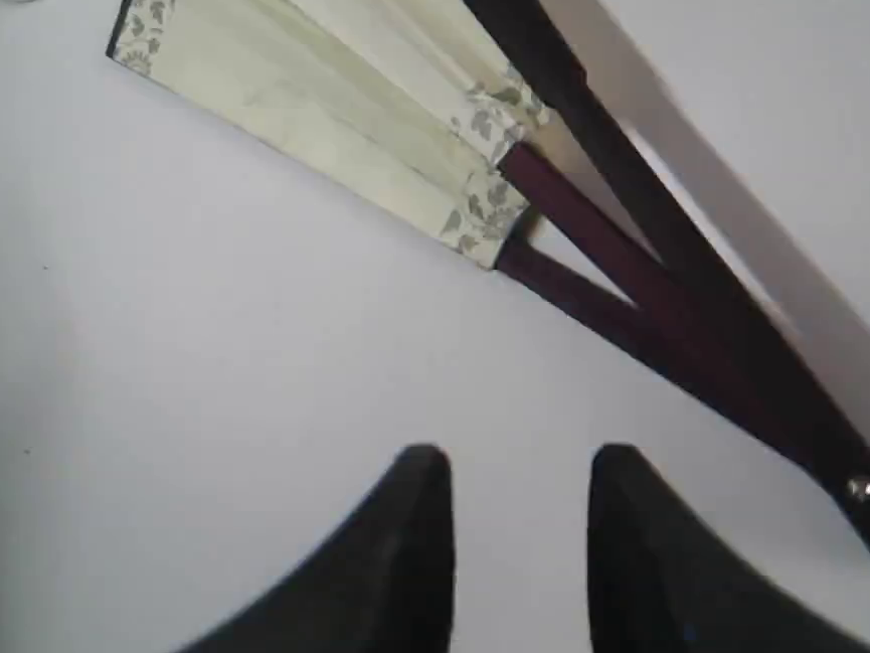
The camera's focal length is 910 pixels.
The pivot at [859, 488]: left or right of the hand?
Right
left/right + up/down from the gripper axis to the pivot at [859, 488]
Right: 2.5 in, then down: 0.9 in
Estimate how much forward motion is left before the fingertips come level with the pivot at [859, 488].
1.7 in
